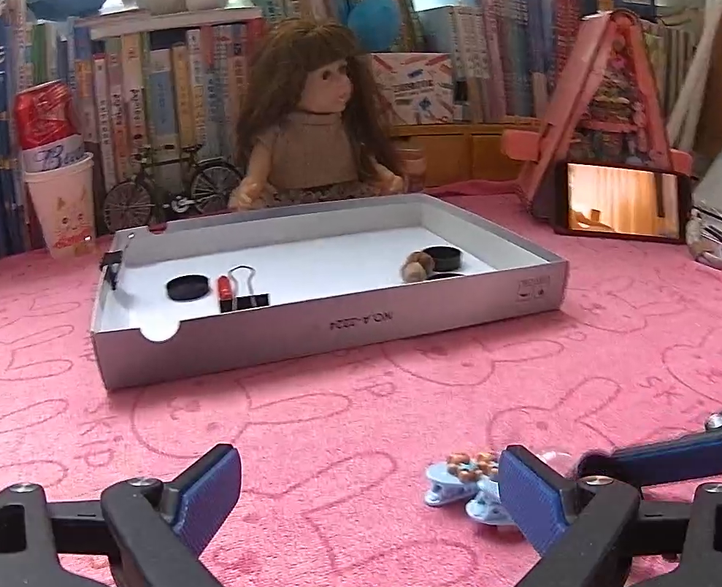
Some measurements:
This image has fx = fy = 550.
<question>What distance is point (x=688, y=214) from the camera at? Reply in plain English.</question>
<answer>That's 517 millimeters.</answer>
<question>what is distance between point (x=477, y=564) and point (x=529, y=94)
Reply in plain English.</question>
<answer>Looks like 767 millimeters.</answer>
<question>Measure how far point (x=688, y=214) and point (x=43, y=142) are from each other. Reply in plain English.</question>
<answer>675 millimeters or so.</answer>
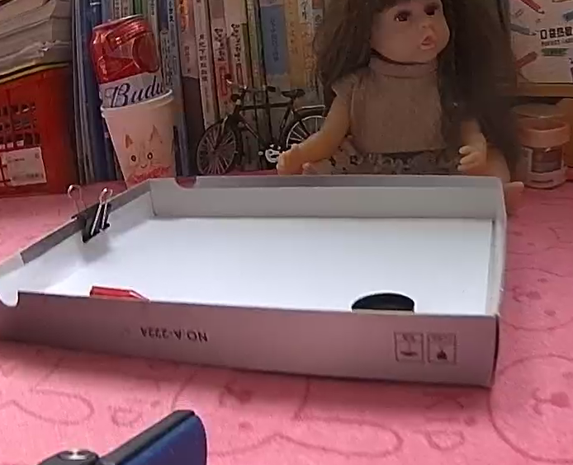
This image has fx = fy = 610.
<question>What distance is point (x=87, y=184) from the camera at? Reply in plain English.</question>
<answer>That's 720 millimeters.</answer>
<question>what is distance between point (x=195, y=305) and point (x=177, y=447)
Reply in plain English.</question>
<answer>Looks like 172 millimeters.</answer>
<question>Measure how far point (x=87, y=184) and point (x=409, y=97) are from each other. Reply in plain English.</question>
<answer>406 millimeters or so.</answer>
